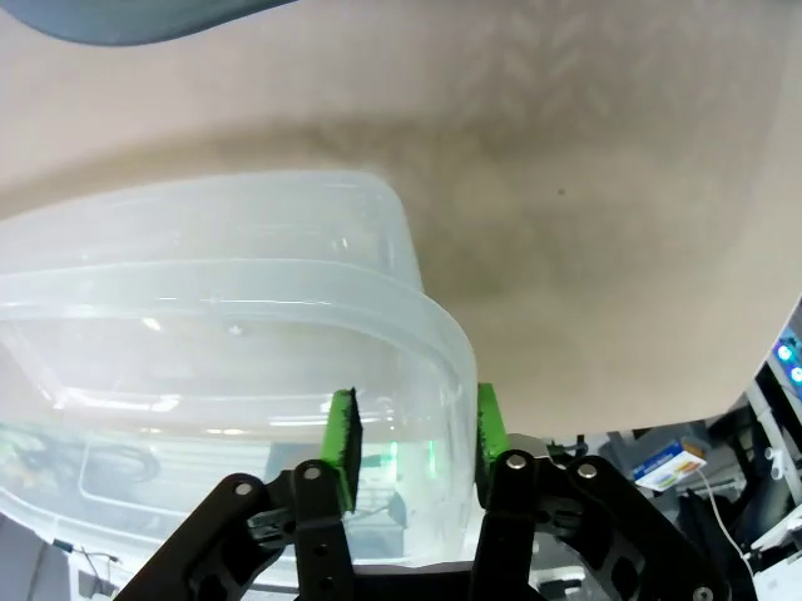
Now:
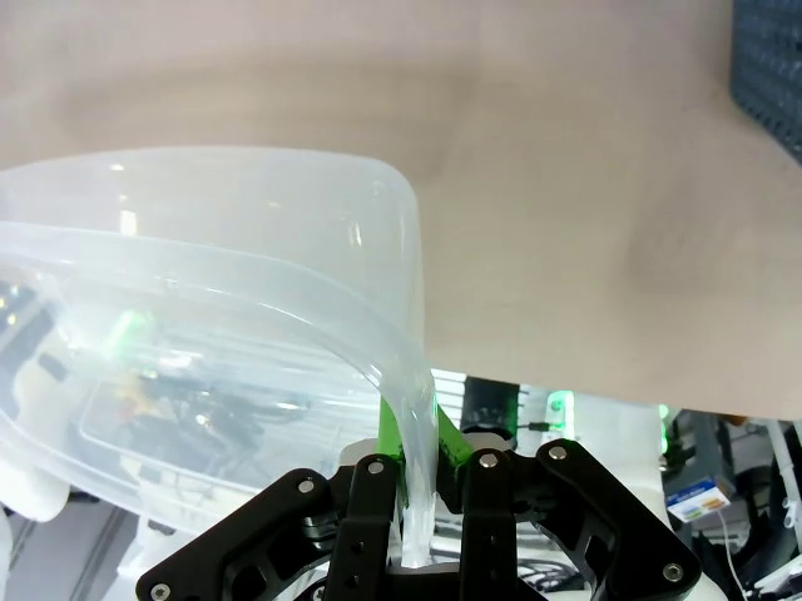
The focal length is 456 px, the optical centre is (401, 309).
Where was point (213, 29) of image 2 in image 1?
out of view
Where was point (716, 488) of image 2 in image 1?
[685, 452]
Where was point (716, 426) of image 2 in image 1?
hidden
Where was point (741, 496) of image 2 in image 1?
[724, 442]
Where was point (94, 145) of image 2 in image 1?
out of view
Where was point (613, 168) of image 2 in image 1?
[136, 131]
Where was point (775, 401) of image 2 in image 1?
[665, 405]
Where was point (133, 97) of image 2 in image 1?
out of view
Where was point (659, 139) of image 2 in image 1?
[175, 51]
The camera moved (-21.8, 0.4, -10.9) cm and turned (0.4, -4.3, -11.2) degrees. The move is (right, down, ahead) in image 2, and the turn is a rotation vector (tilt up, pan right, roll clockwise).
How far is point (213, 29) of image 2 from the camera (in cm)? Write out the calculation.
Same point in image 1: out of view, so can't triangulate
Depth ≈ 25.0 cm
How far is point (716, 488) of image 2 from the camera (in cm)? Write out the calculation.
Same point in image 1: (685, 452)
Lens distortion: too large to triangulate
Depth ≈ 118.7 cm
